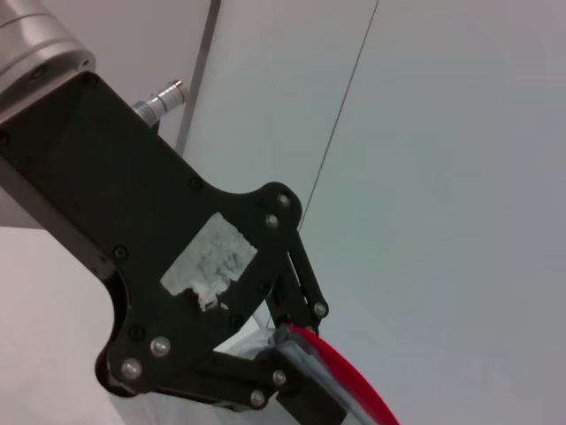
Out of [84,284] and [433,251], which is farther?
[84,284]

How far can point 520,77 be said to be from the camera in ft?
1.214

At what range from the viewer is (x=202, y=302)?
141mm

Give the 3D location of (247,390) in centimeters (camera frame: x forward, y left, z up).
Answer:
(14.5, 1.1, -4.7)

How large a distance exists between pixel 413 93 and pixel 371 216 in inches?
4.53

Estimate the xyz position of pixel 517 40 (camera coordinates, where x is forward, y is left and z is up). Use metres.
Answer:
(0.373, -0.158, 0.120)

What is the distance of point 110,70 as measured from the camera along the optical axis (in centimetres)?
81.7

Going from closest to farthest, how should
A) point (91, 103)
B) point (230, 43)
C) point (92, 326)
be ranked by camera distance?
point (91, 103), point (92, 326), point (230, 43)

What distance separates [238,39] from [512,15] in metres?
0.464

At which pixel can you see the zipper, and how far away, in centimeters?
(340, 367), 15.0 centimeters

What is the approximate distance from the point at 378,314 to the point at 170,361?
0.367m

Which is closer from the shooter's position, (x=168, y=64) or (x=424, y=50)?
(x=424, y=50)

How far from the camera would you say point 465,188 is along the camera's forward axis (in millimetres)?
404

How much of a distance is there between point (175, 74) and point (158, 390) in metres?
0.794

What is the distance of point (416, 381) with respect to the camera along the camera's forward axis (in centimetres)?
43.8

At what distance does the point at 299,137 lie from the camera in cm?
60.8

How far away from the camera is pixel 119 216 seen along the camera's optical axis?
14.0 centimetres

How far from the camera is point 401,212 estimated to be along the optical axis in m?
0.462
